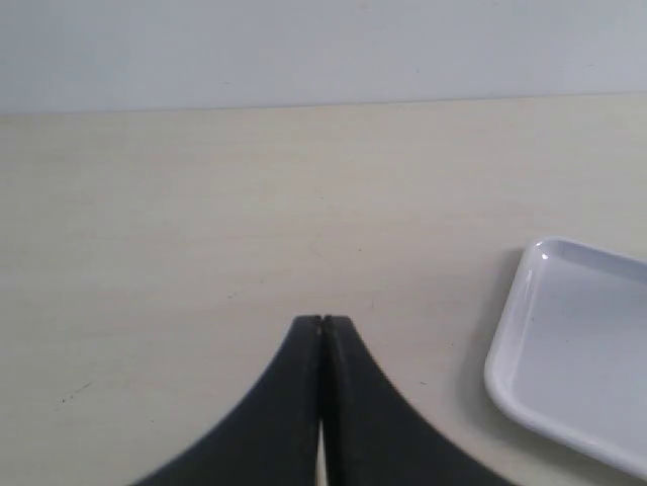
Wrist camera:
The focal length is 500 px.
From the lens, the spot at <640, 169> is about 53.8 cm away.
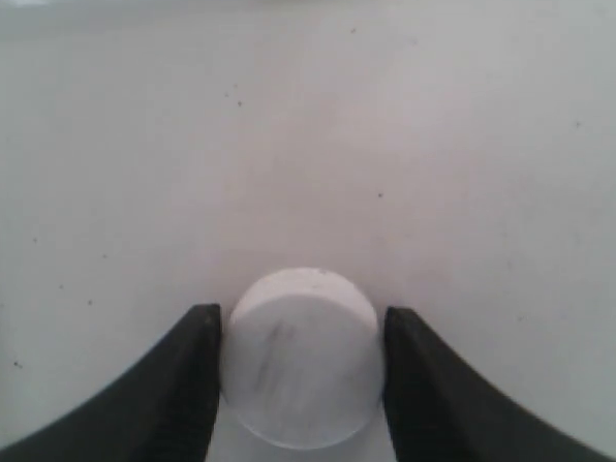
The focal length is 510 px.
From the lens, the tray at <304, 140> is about 12.5 cm away.
